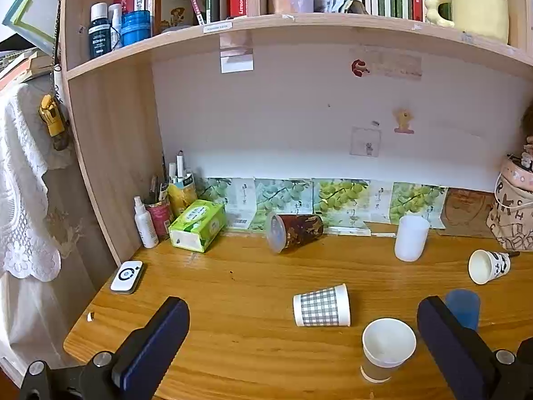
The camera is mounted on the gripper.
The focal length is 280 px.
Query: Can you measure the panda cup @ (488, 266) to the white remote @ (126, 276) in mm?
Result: 765
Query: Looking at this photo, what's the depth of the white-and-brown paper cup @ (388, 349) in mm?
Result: 324
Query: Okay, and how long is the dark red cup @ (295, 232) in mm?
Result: 128
